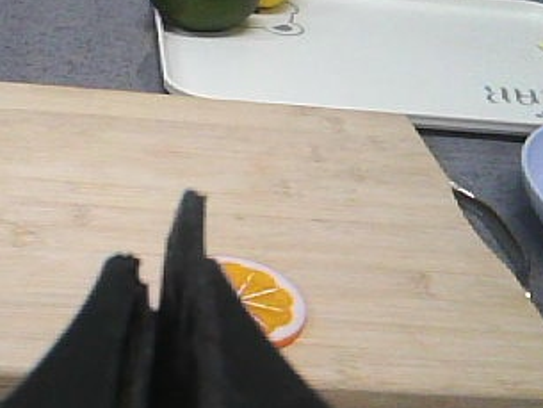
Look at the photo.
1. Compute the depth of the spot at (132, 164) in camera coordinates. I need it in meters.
Looks like 0.449 m.
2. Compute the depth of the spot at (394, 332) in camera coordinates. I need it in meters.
Looks like 0.372 m.
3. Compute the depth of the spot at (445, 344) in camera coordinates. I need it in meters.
Looks like 0.371 m.
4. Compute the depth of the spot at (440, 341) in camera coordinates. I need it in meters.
Looks like 0.373 m.
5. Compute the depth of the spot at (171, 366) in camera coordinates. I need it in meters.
Looks like 0.109 m.
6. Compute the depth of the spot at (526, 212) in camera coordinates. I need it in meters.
Looks like 0.509 m.
